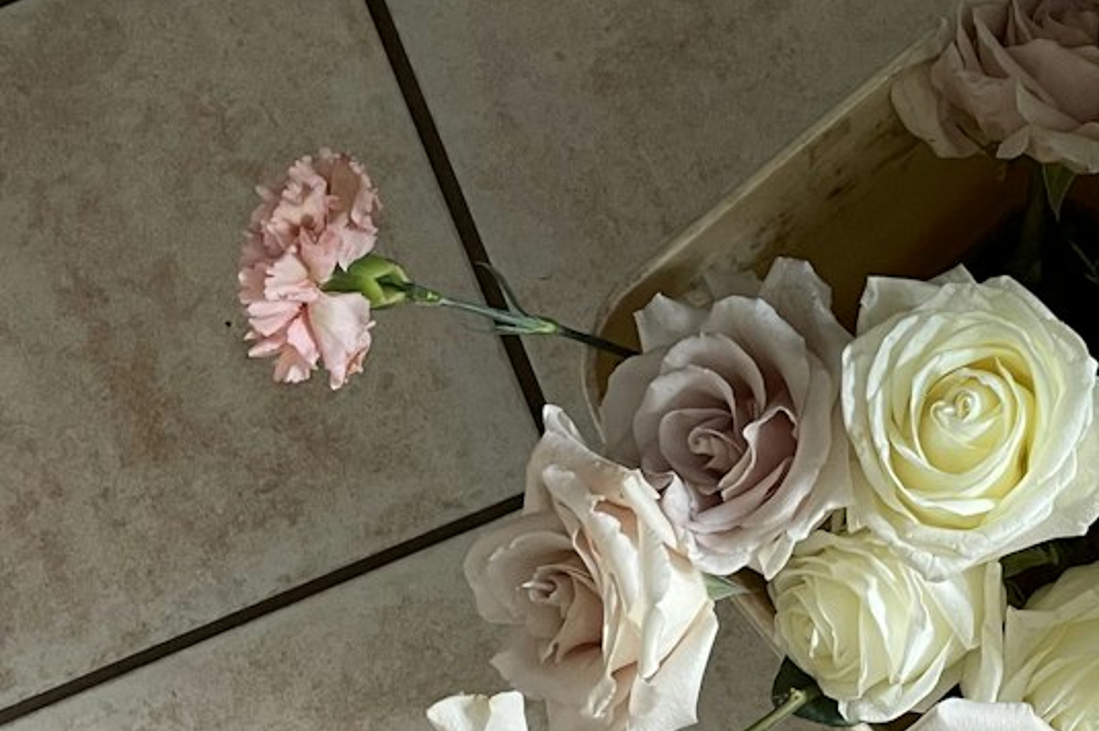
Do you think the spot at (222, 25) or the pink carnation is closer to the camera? Should be the pink carnation.
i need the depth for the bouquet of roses I'd say 1040 mm.
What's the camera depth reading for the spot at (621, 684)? Estimated at 1048 mm.
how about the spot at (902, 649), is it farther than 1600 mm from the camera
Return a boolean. False
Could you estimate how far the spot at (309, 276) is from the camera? Its depth is about 1059 mm.
